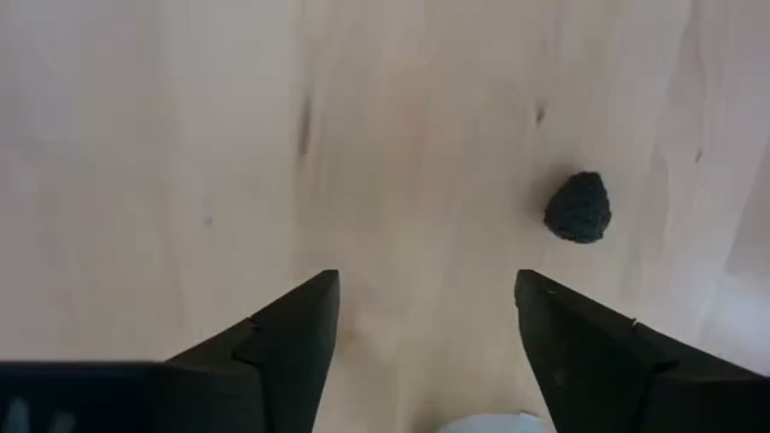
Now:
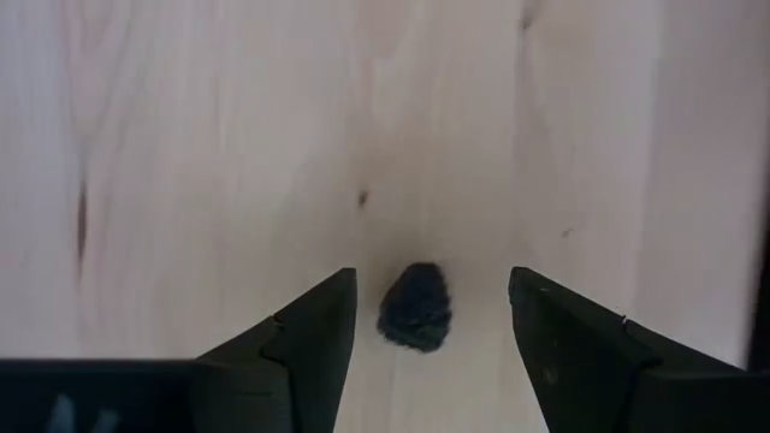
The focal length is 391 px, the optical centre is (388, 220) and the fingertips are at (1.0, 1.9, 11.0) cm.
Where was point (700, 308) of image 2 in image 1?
out of view
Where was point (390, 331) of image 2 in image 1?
[556, 228]
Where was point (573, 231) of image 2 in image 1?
[704, 155]
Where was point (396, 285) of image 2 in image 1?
[560, 192]
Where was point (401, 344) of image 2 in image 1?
[566, 238]
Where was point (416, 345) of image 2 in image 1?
[580, 239]
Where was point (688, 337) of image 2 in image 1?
out of view
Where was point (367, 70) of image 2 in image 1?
out of view
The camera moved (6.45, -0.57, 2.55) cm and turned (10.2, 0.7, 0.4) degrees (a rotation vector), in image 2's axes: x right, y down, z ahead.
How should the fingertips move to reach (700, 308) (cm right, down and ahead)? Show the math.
In image 1: out of view, so can't triangulate
Estimated depth ≈ 14.5 cm
Right of the camera ≈ 11.8 cm
Down from the camera ≈ 3.3 cm
From the fingertips = (right, down, depth) − fingertips = (11.8, 3.3, 14.5) − (1.0, 1.9, 11.0) = (10.8, 1.4, 3.5) cm
Between the fingers? no
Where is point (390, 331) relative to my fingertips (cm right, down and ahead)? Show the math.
In image 1: (556, 228)
Lens distortion: small
Without the rotation = (556, 228) rotated by (-10.2, -0.7, -0.4) degrees = (554, 297)
Shift in x = 554 − 390 = 164 px
Pixels from centre = 554 − 388 = 166 px
Depth = (focal length × move right − pixels from centre × move ahead) / shift = (391 × 6.45 − 166 × 2.55) / 164 = (2521.95 − 423.3) / 164 = 2098.65 / 164 = 12.8 cm
Right of the camera = (x − centre x) × depth / focal length = (390 − 388) × 12.8 / 391 = 0.1 cm
Down from the camera = (y − centre y) × depth / focal length = (331 − 220) × 12.8 / 391 = 3.6 cm
From the fingertips = (right, down, depth) − fingertips = (0.1, 3.6, 12.8) − (1.0, 1.9, 11.0) = (-0.9, 1.7, 1.8) cm
Between the fingers? no
